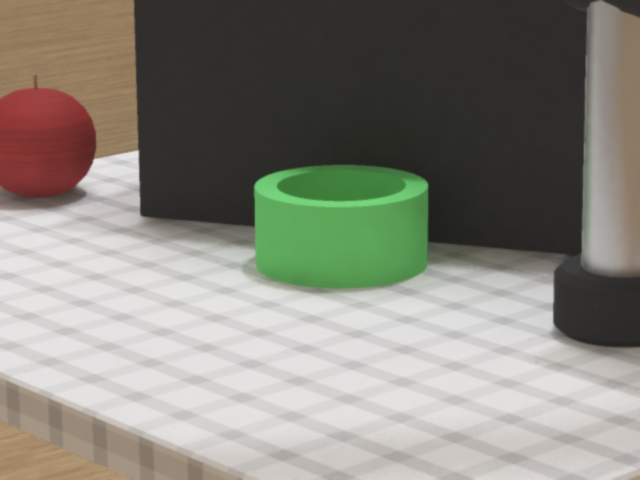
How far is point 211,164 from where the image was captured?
141.7 centimetres

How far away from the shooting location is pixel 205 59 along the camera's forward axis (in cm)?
140.0

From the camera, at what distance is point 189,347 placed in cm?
119.1

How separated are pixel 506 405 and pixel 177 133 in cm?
39.6

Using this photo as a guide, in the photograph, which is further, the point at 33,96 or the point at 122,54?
the point at 122,54

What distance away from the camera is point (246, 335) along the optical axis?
121.0 centimetres

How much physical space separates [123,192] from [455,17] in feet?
0.963

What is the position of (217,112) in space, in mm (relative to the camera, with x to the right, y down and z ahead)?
(-64, -79, 1407)

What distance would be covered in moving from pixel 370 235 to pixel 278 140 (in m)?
0.135

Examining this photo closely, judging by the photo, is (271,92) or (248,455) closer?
(248,455)

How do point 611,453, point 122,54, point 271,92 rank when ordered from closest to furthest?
1. point 611,453
2. point 271,92
3. point 122,54

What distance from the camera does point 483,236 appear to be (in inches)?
53.77

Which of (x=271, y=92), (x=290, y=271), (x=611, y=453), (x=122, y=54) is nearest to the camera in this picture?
(x=611, y=453)

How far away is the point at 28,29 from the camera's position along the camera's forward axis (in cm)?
593.1

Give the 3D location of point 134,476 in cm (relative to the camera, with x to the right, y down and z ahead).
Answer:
(-8.8, 11.3, 107.8)

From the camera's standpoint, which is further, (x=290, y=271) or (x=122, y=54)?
(x=122, y=54)

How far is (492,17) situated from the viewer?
1.329 metres

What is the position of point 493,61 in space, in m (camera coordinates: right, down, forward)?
(0.102, -0.105, 1.336)

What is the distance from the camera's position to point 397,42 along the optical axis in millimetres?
1354

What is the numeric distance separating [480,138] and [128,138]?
3366 millimetres

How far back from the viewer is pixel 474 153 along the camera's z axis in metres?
1.354

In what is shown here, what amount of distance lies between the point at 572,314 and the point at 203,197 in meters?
0.320

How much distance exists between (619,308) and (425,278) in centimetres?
16.6
